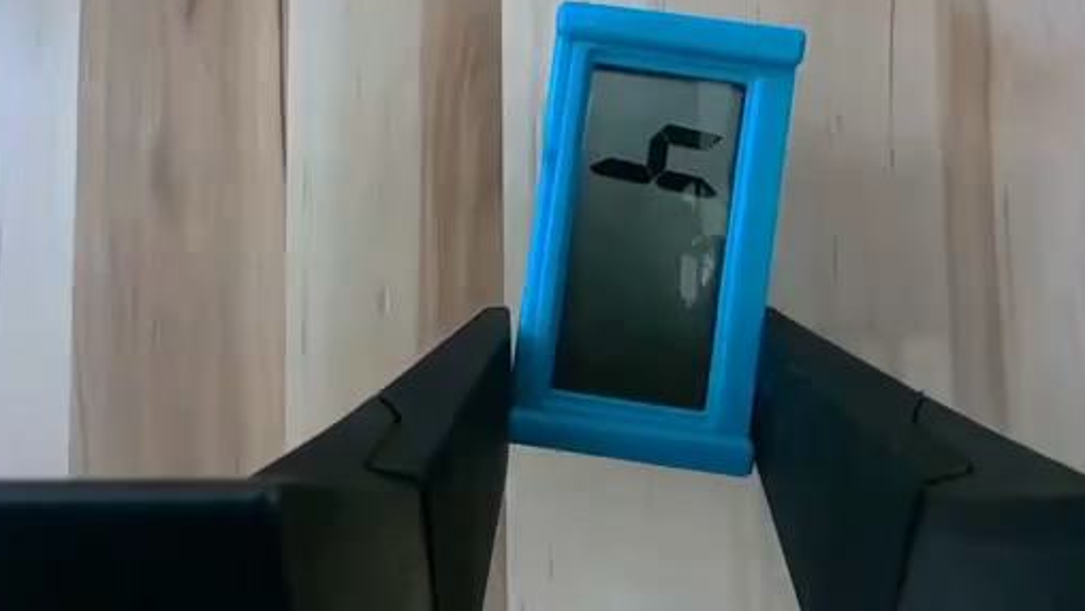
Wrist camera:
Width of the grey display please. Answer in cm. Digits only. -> 2
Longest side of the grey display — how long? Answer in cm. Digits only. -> 4
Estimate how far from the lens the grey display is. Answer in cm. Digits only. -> 10
